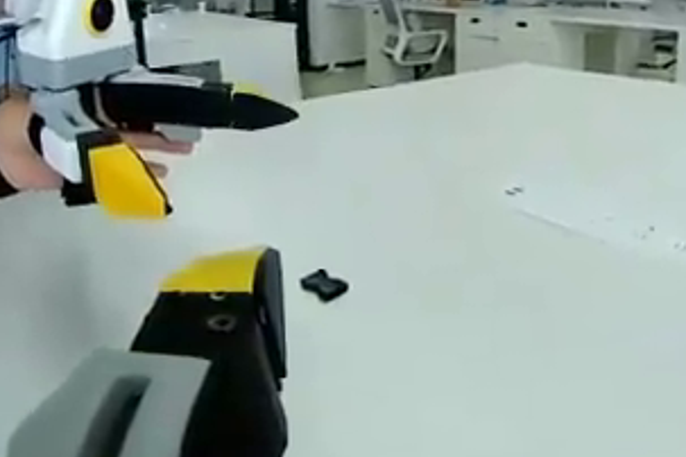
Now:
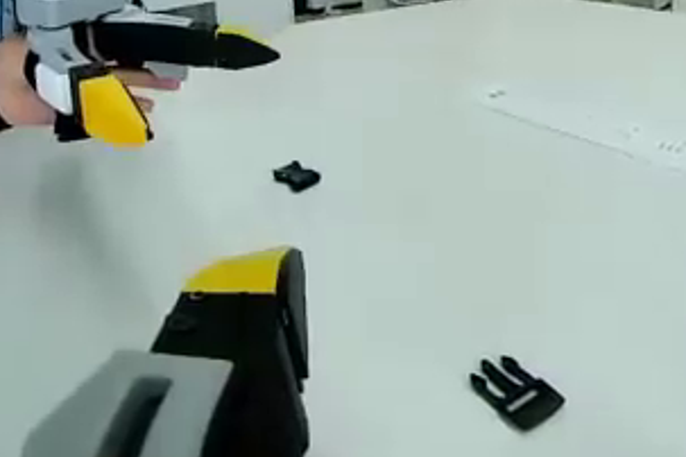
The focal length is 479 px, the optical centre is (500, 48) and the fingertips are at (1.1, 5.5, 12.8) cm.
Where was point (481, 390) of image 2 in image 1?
out of view
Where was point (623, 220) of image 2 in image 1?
[642, 326]
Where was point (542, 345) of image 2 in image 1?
[572, 454]
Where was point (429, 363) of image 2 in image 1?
out of view
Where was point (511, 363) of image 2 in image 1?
out of view
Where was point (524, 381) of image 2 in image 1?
out of view
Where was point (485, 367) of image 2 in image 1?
out of view
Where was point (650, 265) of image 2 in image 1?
[669, 372]
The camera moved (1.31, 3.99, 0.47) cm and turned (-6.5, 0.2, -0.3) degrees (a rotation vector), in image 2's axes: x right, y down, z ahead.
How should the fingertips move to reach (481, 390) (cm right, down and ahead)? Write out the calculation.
In image 1: out of view, so can't triangulate
Depth by eye ≈ 13.9 cm
Right of the camera ≈ -0.7 cm
Down from the camera ≈ 12.3 cm
Offset = (right, down, depth) - fingertips = (-0.7, 12.3, 13.9) - (1.1, 5.5, 12.8) = (-1.8, 6.8, 1.1) cm
Between the fingers? no
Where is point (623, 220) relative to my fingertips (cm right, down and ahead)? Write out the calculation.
In image 1: (642, 326)
Lens distortion: too large to triangulate
Depth by eye ≈ 25.8 cm
Right of the camera ≈ 7.1 cm
Down from the camera ≈ 10.0 cm
Offset = (right, down, depth) - fingertips = (7.1, 10.0, 25.8) - (1.1, 5.5, 12.8) = (6.0, 4.5, 13.0) cm
Between the fingers? no
